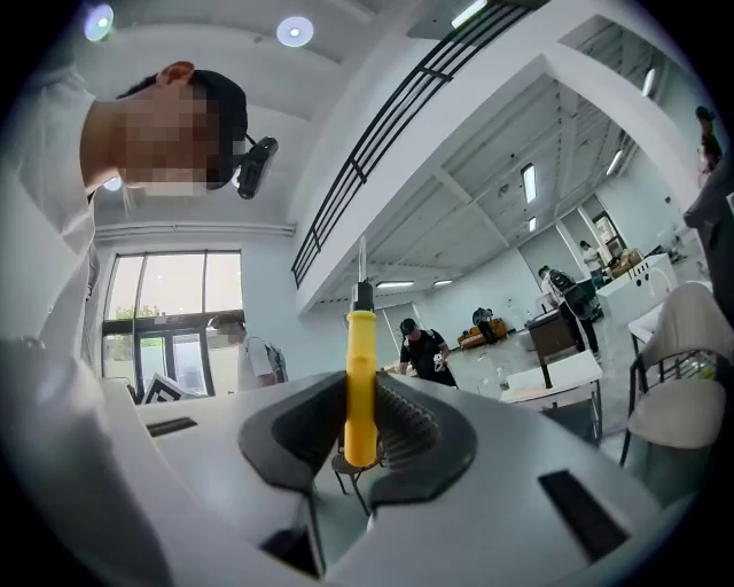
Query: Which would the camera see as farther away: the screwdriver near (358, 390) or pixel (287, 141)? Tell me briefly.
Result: That's pixel (287, 141).
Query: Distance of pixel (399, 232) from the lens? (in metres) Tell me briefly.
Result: 2.59 meters.
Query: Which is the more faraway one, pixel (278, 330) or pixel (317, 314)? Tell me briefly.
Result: My answer is pixel (317, 314).
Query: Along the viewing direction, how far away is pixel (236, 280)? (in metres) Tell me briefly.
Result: 3.77 meters or so.
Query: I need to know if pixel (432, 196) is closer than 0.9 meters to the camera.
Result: nope
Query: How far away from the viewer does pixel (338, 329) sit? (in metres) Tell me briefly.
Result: 4.58 meters.
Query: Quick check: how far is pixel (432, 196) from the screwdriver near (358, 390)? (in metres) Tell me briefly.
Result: Straight line: 2.48 meters.
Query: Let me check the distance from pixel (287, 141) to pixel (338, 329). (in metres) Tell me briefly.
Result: Roughly 4.45 meters.
